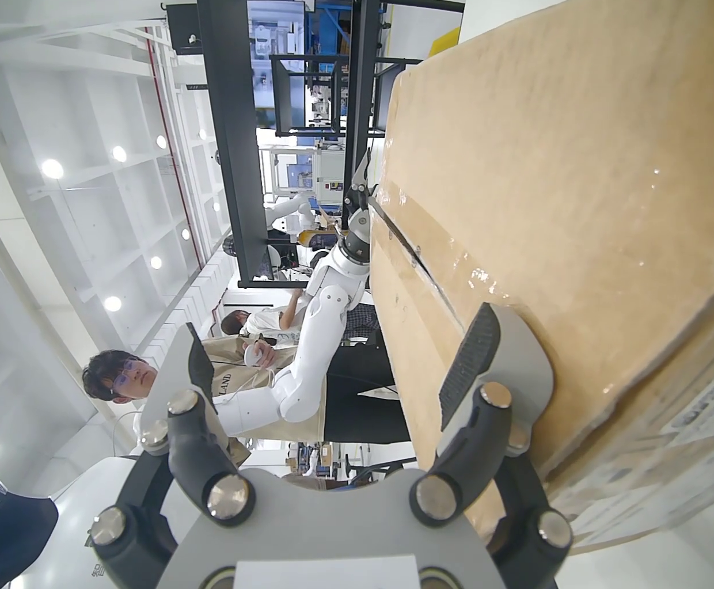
Straight-line distance, the surface at (379,364) to the surface at (320,535): 986 millimetres.
From the lens, the surface at (379,364) is about 1008 millimetres away.
As for the surface at (573,234) and the surface at (618,573), the farther away is the surface at (618,573).
